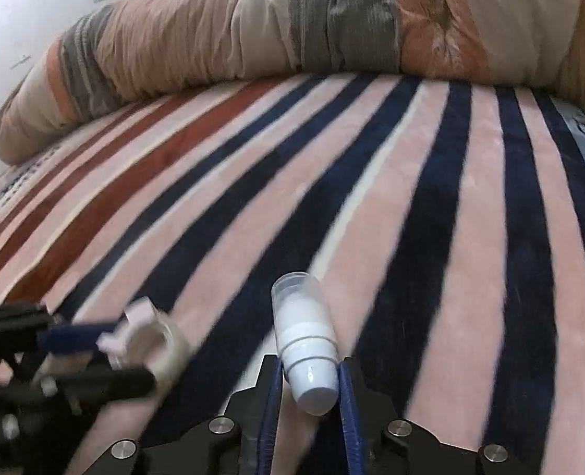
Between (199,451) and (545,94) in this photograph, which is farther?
(545,94)

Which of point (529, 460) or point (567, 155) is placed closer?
point (529, 460)

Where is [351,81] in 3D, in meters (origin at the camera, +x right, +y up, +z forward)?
(0.081, 0.229, 0.423)

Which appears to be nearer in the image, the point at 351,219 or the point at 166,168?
the point at 351,219

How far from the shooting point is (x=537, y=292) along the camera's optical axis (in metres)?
0.13

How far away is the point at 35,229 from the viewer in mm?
306

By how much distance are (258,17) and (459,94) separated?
0.30 meters

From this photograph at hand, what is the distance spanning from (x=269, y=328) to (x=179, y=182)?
0.19 meters

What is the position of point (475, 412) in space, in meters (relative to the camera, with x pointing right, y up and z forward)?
(0.074, -0.068, 0.100)

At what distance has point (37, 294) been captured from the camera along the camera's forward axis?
21.4 centimetres

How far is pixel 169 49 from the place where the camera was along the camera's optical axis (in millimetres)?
460

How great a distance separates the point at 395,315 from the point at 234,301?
0.276 ft

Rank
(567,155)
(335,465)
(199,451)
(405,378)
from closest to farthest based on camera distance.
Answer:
(199,451), (335,465), (405,378), (567,155)

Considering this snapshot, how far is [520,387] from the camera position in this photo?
101 mm

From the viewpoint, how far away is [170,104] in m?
0.51

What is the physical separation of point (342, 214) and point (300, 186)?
4.7 centimetres

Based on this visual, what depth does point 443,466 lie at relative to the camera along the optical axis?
5.4 centimetres

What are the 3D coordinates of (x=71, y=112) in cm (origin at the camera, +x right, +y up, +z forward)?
(-53.2, 32.4, 60.1)

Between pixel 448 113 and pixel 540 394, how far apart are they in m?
0.30

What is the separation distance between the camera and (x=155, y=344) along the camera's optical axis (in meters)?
0.15

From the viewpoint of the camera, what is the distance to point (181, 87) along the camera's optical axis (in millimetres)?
544

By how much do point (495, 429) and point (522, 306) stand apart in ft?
0.22

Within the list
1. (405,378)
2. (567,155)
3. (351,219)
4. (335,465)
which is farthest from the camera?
(567,155)
